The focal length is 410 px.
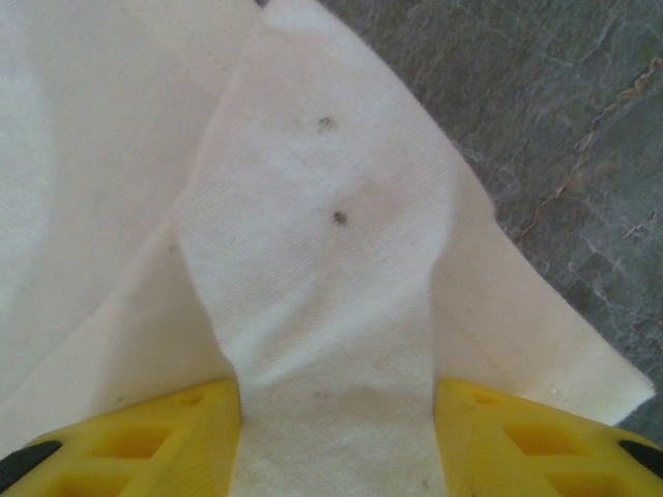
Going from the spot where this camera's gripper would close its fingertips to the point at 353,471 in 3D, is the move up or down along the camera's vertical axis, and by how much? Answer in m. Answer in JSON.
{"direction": "down", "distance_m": 0.021}

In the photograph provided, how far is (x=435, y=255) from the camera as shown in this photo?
0.091 m

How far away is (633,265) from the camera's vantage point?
0.098 metres

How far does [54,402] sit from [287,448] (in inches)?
2.16

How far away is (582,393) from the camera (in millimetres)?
98

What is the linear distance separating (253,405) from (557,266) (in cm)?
8.0

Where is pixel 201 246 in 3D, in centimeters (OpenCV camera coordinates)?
(-2.9, 0.0, 8.7)

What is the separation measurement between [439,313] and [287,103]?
57mm

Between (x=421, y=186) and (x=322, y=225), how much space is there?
0.075 feet

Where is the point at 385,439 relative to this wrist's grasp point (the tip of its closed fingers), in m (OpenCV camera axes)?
(0.012, 0.012, 0.004)

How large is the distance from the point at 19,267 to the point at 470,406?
10.0cm

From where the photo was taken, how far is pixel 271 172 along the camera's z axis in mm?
86

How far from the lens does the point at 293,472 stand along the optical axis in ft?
0.322

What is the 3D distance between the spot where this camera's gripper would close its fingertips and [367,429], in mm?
12

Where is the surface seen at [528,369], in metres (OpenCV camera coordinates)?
(0.046, 0.030, 0.097)

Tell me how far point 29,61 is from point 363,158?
72 mm

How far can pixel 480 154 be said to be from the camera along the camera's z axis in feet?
0.303

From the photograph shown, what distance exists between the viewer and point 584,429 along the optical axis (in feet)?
0.220

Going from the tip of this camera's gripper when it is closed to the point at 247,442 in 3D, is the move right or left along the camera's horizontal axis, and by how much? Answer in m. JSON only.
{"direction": "left", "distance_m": 0.022}

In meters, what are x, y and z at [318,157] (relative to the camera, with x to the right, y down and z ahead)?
(-0.004, -0.018, 0.086)

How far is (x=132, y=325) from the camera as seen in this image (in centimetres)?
9.0

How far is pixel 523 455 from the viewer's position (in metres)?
0.060
